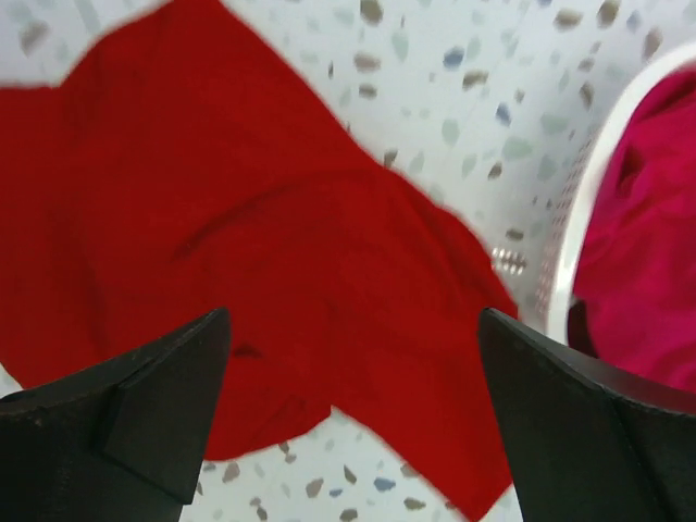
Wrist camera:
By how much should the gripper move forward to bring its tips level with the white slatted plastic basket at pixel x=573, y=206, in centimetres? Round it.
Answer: 11cm
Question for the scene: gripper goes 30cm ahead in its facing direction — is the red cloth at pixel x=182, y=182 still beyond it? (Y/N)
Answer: N
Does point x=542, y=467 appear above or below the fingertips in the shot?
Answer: below
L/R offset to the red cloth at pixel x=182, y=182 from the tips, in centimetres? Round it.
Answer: left: 13cm
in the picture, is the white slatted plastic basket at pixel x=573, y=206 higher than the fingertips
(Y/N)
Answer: Y
